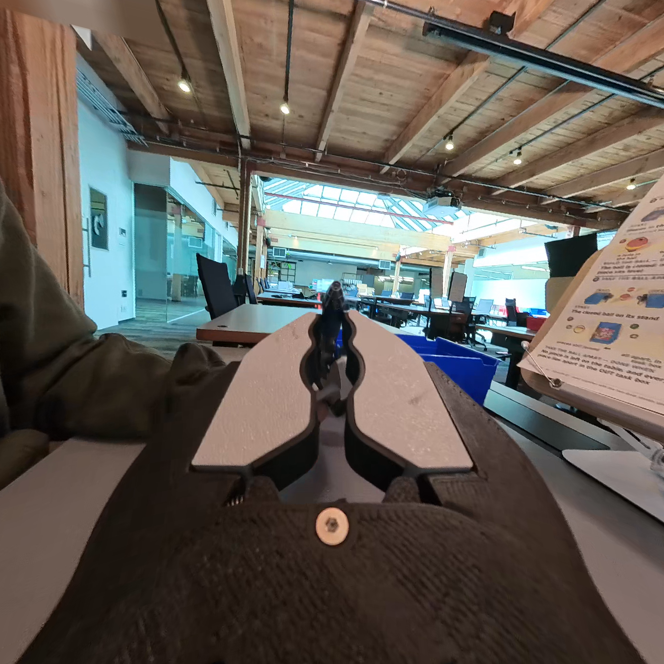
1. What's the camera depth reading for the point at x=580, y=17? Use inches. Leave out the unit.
96.2
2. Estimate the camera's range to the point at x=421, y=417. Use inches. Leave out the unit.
3.0
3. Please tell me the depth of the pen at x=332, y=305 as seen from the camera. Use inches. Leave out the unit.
4.9
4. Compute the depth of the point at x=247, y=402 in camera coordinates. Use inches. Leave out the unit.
3.1
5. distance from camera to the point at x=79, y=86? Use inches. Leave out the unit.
126.1
